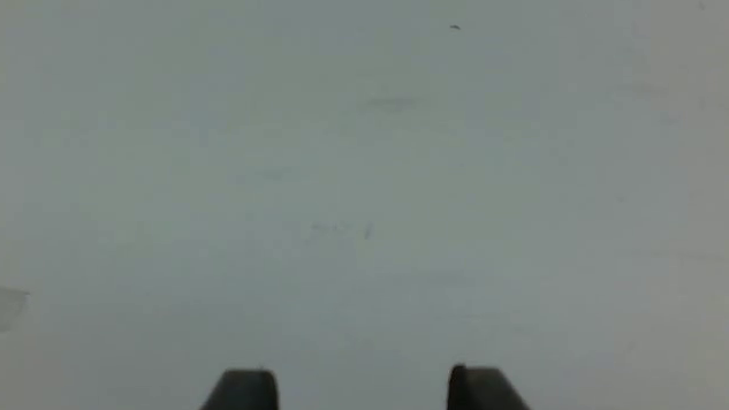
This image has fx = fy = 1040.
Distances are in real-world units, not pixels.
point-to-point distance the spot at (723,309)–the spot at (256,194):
136mm
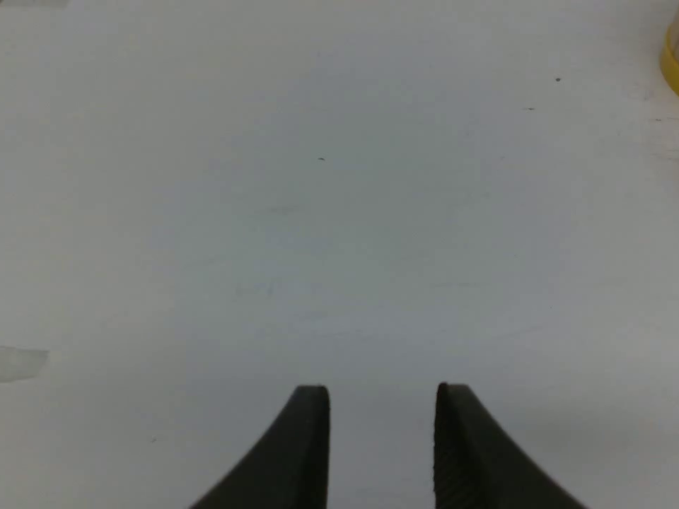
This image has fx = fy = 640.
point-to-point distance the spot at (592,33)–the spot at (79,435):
459mm
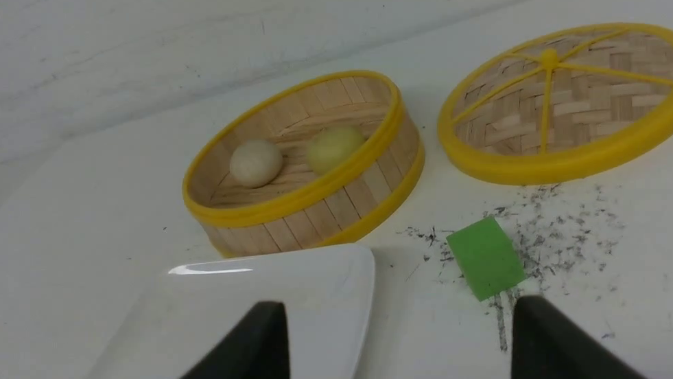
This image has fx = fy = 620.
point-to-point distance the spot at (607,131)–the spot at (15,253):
723mm
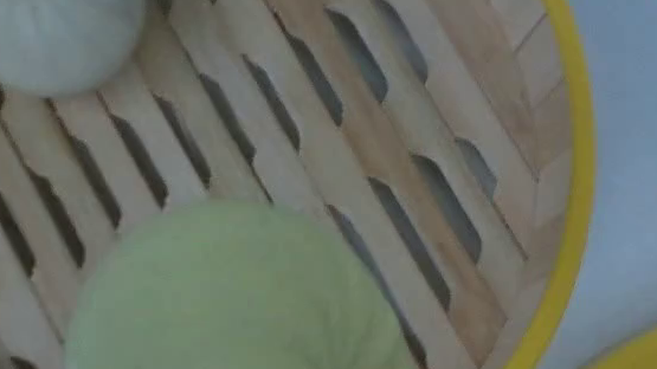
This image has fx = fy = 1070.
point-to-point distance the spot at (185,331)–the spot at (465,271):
205mm
